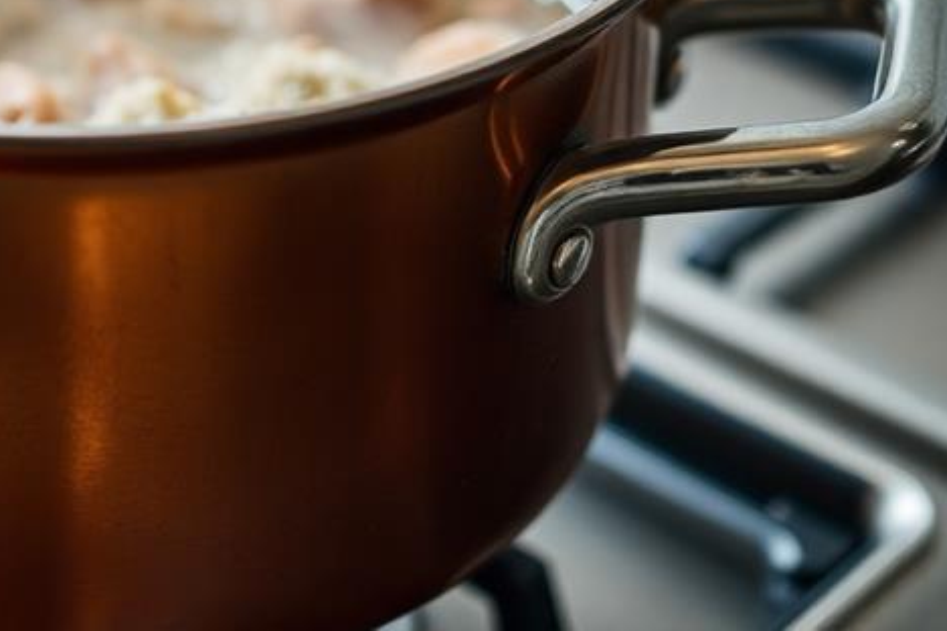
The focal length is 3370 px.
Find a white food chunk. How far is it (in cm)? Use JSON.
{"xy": [298, 77], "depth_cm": 68.0}
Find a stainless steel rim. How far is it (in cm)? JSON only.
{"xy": [102, 138], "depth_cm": 54.5}
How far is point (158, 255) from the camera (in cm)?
56.1
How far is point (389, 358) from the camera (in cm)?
58.2
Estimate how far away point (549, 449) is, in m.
0.621
